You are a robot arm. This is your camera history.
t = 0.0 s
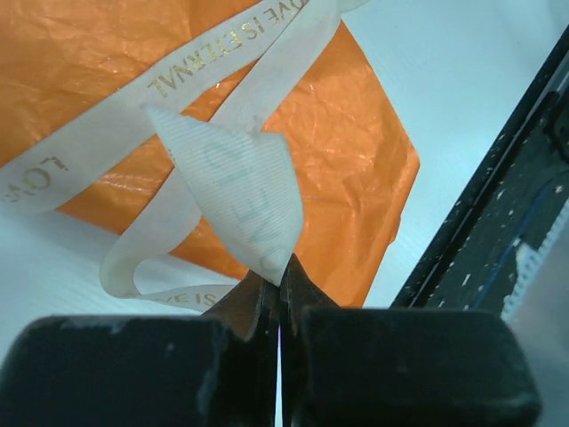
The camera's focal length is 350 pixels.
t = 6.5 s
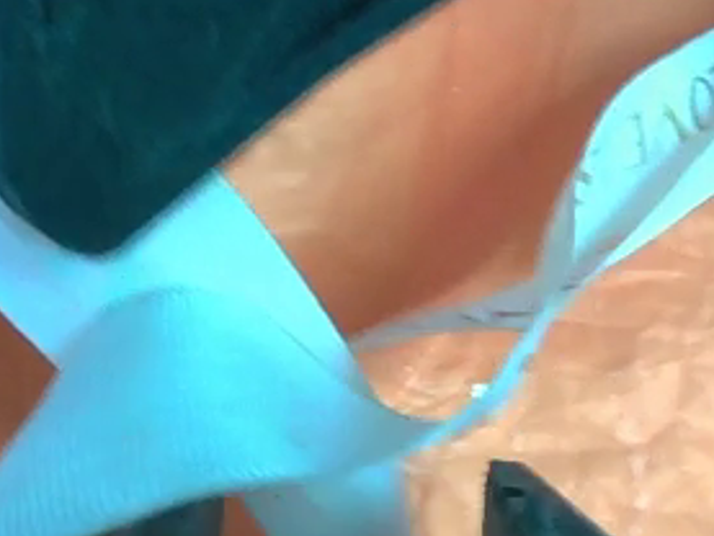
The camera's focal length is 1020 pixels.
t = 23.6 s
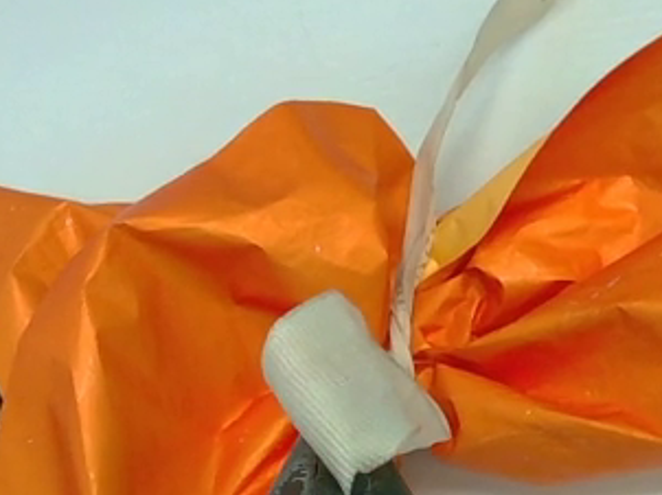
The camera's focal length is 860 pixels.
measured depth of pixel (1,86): 46.9 centimeters
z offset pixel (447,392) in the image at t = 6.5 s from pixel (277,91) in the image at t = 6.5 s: 6.9 centimeters
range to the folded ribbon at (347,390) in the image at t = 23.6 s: 12.7 centimeters
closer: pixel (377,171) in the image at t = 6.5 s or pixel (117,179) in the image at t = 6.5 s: pixel (117,179) in the image at t = 6.5 s
